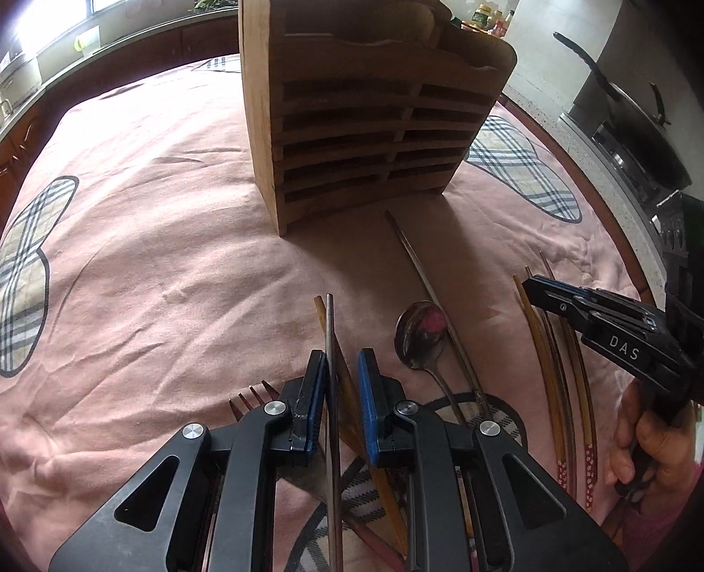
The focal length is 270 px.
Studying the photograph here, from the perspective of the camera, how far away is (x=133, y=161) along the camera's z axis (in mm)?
174

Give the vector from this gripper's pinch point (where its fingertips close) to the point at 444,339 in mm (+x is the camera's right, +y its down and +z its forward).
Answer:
(55, -8, 3)

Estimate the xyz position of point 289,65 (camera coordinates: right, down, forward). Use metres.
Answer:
(-0.018, -0.080, 0.072)

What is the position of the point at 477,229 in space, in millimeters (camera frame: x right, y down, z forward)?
(109, -46, 190)

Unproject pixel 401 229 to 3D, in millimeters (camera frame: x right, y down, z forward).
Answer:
(42, -39, 173)

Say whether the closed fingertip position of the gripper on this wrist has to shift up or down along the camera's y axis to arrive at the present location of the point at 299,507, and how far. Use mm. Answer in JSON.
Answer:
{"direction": "down", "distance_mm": 68}

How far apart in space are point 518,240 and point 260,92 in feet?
0.718

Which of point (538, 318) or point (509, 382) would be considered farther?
point (538, 318)

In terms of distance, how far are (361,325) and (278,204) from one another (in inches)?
3.08

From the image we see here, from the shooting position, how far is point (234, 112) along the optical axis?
21.7 cm

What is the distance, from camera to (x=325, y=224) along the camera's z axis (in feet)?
0.547

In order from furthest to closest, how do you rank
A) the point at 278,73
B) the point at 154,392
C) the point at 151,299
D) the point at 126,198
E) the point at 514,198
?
1. the point at 514,198
2. the point at 126,198
3. the point at 151,299
4. the point at 154,392
5. the point at 278,73

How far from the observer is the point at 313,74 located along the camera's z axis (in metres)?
0.079

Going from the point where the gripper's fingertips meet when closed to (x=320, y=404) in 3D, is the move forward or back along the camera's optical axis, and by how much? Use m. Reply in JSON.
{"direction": "back", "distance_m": 0.044}

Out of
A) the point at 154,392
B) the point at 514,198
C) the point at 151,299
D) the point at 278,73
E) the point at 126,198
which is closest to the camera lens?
the point at 278,73

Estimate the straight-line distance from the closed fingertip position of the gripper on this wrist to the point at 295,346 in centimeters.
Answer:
2.2

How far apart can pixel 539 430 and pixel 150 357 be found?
0.787 ft

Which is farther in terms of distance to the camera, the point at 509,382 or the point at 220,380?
the point at 509,382

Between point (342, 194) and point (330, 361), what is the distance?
0.097 m

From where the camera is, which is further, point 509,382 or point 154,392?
point 509,382

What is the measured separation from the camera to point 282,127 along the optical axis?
97 mm

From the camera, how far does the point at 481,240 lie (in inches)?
7.29

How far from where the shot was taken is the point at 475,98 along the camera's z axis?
0.388 ft

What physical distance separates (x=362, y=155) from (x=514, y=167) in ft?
0.792

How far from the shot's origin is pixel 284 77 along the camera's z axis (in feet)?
0.250

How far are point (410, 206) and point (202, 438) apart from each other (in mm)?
183

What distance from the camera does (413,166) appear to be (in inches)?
6.28
